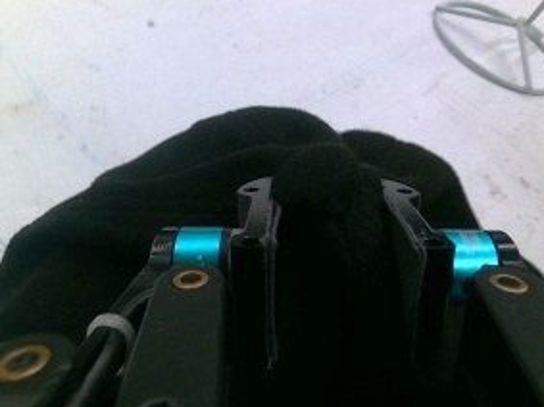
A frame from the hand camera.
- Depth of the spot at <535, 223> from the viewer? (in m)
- about 0.264 m
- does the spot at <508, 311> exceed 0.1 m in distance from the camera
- no
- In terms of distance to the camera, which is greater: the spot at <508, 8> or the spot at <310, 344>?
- the spot at <508, 8>
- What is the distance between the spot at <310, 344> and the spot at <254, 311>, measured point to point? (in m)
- about 0.021 m
